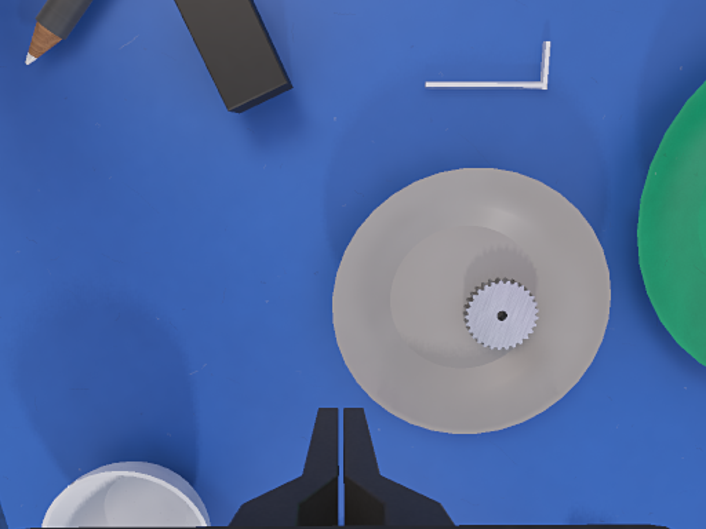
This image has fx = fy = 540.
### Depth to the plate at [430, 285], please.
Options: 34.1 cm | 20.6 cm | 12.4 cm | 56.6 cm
34.1 cm

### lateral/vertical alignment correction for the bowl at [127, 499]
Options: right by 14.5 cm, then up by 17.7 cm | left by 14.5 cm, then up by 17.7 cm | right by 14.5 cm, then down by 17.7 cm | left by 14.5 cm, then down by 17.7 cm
left by 14.5 cm, then down by 17.7 cm

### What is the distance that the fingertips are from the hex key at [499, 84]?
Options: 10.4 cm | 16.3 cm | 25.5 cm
25.5 cm

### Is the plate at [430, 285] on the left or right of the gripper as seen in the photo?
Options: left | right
right

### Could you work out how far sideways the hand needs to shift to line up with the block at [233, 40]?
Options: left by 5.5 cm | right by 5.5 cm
left by 5.5 cm

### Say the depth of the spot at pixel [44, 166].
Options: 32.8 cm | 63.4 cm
32.8 cm

